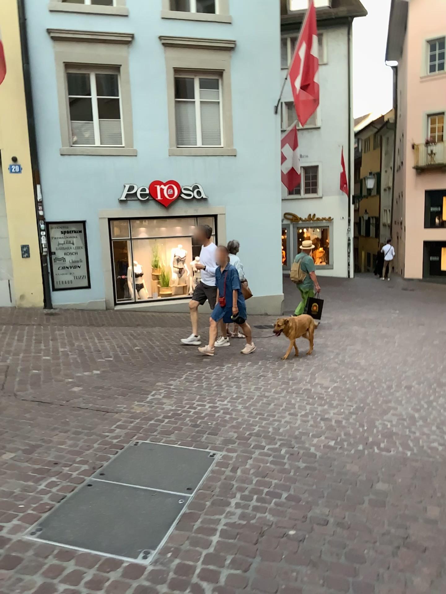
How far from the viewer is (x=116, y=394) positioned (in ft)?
14.6

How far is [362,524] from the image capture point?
257 cm

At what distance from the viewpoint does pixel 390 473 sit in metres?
3.21

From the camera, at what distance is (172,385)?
16.0 ft

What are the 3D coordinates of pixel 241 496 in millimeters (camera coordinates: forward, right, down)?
(2775, 110, 1159)

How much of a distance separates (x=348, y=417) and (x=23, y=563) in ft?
9.57

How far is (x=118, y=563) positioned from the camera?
7.00 feet

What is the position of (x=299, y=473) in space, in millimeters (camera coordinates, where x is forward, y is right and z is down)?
(3123, 491, 1157)

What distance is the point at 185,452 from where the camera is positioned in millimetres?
3328

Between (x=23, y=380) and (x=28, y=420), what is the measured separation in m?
1.06

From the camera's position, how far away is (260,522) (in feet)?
8.27

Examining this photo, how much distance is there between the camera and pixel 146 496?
8.90 ft

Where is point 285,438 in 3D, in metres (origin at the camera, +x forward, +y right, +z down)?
(3.70, 0.48, 1.11)

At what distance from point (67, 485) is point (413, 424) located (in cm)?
288

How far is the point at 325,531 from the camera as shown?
248cm
